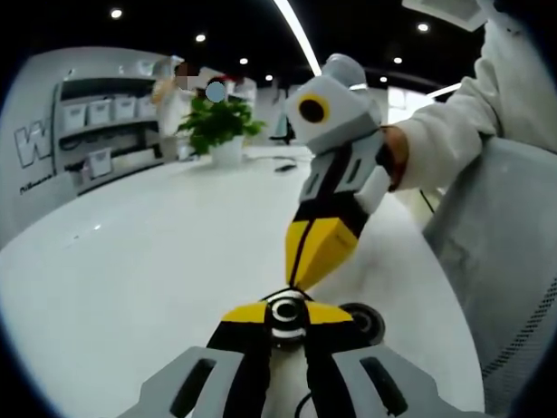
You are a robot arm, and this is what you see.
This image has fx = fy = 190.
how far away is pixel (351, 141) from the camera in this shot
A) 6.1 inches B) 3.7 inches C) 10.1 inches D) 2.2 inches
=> A
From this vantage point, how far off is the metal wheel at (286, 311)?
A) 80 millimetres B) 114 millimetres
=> B
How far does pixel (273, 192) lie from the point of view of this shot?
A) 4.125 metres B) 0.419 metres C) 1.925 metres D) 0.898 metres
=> B
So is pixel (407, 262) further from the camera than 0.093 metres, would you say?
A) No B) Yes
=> B
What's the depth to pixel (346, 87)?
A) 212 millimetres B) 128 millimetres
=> B
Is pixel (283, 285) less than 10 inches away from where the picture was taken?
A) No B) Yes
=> B
